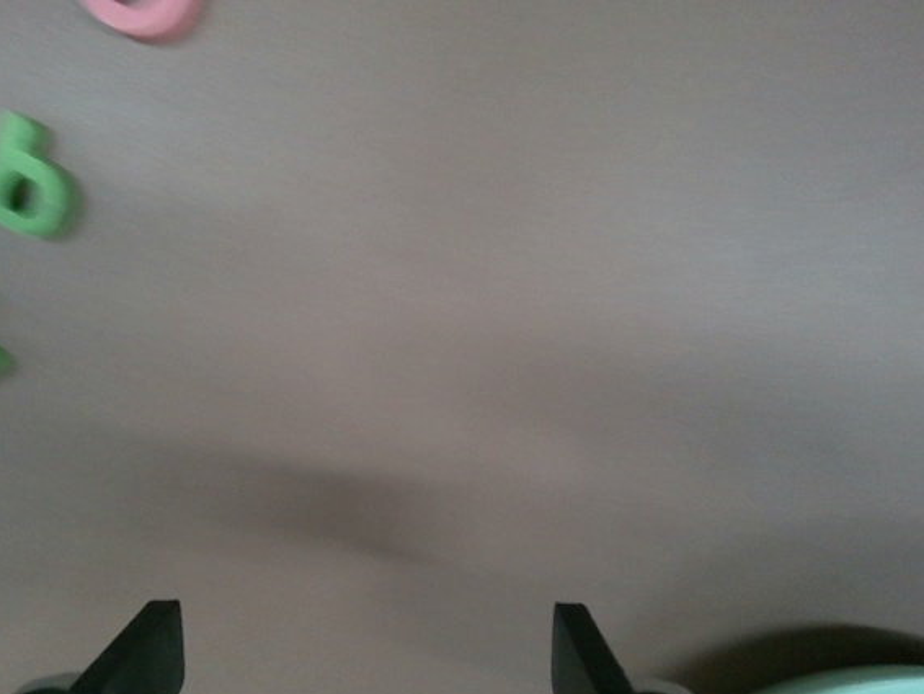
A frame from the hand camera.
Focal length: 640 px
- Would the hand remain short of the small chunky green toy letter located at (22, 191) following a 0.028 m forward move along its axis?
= Yes
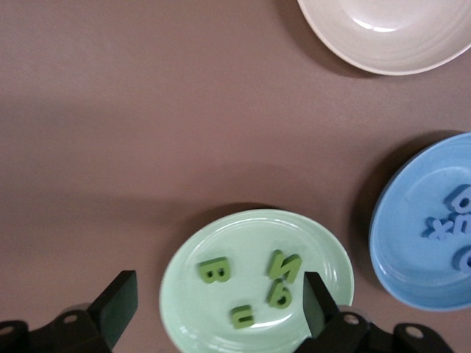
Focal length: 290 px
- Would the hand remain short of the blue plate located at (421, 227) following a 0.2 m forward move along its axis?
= No
